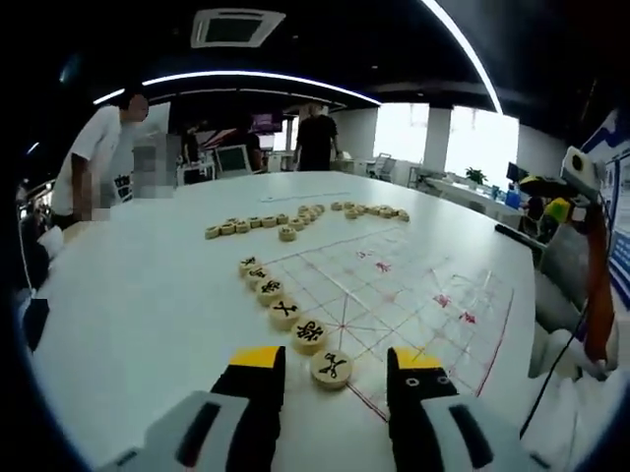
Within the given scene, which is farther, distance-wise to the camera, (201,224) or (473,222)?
(473,222)

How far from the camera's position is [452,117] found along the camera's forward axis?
3441mm

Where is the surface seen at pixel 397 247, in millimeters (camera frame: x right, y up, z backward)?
(104, 8, -306)

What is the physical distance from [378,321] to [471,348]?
0.092m

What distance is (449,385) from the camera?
6.2cm

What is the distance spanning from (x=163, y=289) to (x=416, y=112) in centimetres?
585.3

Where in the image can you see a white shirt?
(94, 157)

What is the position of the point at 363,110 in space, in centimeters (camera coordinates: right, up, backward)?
(106.6, 435.2, -522.1)

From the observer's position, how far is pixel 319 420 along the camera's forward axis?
91mm

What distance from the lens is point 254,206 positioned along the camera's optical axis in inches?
17.71

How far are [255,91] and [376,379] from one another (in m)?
6.128

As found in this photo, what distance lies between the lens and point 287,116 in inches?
225.17

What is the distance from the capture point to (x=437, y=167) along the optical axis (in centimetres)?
415.8

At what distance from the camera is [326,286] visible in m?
0.210

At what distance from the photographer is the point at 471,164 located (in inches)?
137.82

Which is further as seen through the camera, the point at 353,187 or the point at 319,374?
the point at 353,187

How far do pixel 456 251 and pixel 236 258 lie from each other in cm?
34.7

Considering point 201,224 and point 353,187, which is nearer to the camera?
point 201,224
